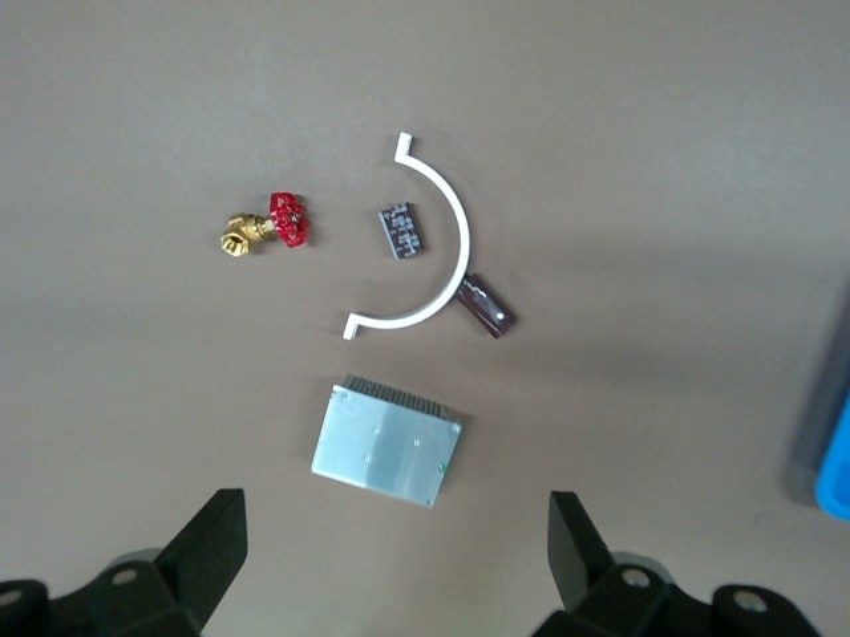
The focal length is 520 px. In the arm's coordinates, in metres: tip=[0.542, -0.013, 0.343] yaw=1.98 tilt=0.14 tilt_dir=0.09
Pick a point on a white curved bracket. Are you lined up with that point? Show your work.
White curved bracket: pixel (403, 151)
Where the gripper would land: (433, 314)
Error right in the picture ≈ -0.024 m
Error up in the picture ≈ 0.148 m
Picture right, in the arm's axes = (cos(yaw), sin(yaw)) = (cos(1.98), sin(1.98)) = (-0.398, 0.917)
Picture up, in the arm's axes = (-sin(yaw), cos(yaw)) = (-0.917, -0.398)
Move = error right × picture right + error up × picture up = -0.024 × (-0.398, 0.917) + 0.148 × (-0.917, -0.398) = (-0.126, -0.081) m
Target = tip + move = (0.542, -0.013) + (-0.126, -0.081) = (0.416, -0.094) m
Length of the move = √((-0.126)² + (-0.081)²) = 0.150 m
Lined up (within 0.02 m)? 0.150 ≥ 0.02, so no
